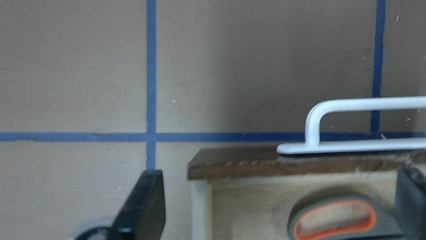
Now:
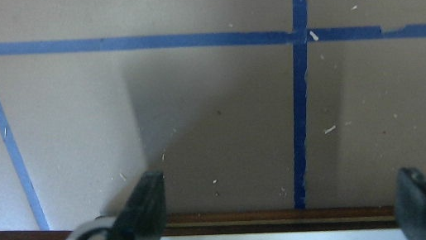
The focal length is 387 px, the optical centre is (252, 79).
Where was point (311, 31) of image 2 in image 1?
[382, 133]
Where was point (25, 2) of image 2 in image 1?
[198, 106]
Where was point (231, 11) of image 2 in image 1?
[332, 118]
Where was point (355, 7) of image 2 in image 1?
[409, 119]
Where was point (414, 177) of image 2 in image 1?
on the gripper
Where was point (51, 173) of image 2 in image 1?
out of view
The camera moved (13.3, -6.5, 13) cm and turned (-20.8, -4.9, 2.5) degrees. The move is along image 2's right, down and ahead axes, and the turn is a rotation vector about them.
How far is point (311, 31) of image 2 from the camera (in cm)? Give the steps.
Match in image 1: (382, 133)
Lens distortion: small
With the camera's turn undone = (382, 133) rotated by (20.8, 4.9, -2.5) degrees = (422, -17)
Shift in x = 422 - 311 = 111 px
Pixels from centre = 422 - 252 = 170 px
Depth = (focal length * move right - pixels from centre * move ahead) / shift = (387 * 13.3 - 170 * 13) / 111 = (5147.1 - 2210) / 111 = 2937.1 / 111 = 26.5 cm
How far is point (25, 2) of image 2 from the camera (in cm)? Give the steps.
Match in image 1: (198, 106)
Lens distortion: small
With the camera's turn undone = (198, 106) rotated by (20.8, 4.9, -2.5) degrees = (228, -36)
Shift in x = 228 - 25 = 203 px
Pixels from centre = 228 - 252 = -24 px
Depth = (focal length * move right - pixels from centre * move ahead) / shift = (387 * 13.3 - (-24) * 13) / 203 = (5147.1 - (-312)) / 203 = 5459.1 / 203 = 26.9 cm
